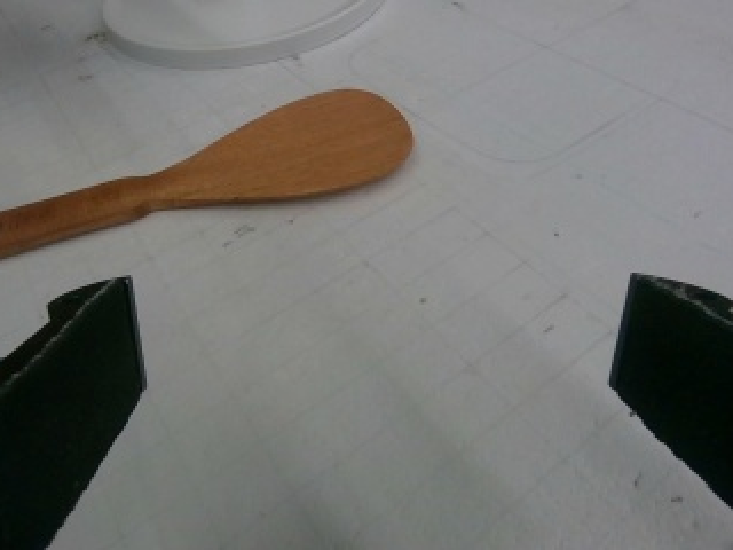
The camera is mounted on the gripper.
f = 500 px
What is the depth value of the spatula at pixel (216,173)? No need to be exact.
23 centimeters, roughly.

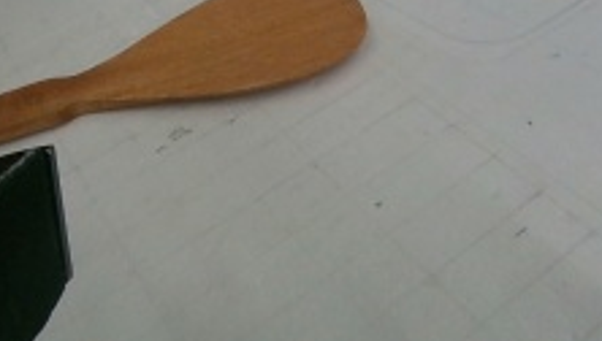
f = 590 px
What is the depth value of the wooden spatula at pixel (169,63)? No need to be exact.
25 centimeters, roughly.

